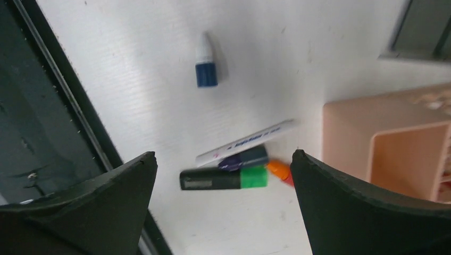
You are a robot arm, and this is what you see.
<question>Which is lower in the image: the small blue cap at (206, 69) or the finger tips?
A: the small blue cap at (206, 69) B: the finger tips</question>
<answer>B: the finger tips</answer>
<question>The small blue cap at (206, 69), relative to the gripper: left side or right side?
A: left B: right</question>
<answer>A: left</answer>
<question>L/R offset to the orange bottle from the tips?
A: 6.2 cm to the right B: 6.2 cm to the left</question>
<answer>A: 6.2 cm to the right</answer>
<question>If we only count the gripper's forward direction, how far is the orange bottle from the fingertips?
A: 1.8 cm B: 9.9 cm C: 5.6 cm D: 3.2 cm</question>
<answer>C: 5.6 cm</answer>
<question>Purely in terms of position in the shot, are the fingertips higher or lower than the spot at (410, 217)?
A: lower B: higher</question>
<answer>B: higher</answer>
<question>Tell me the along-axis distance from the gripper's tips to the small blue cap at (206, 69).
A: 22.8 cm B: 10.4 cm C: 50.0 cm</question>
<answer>B: 10.4 cm</answer>
